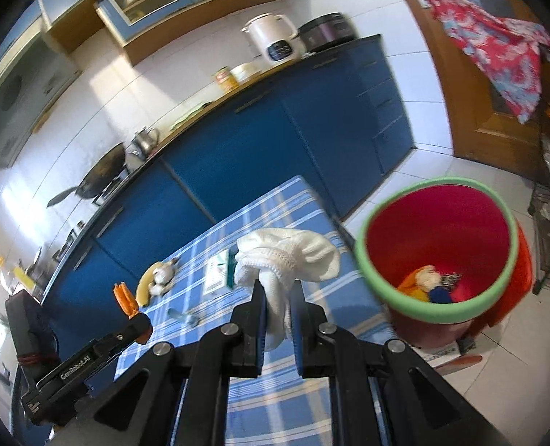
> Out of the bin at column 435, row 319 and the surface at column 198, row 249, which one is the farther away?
the surface at column 198, row 249
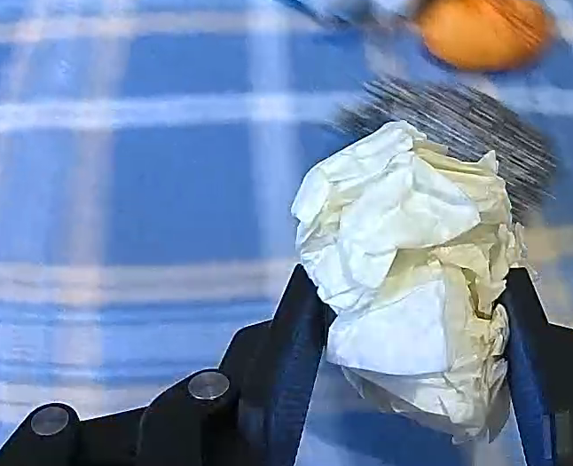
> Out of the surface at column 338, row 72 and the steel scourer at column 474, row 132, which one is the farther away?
the surface at column 338, row 72
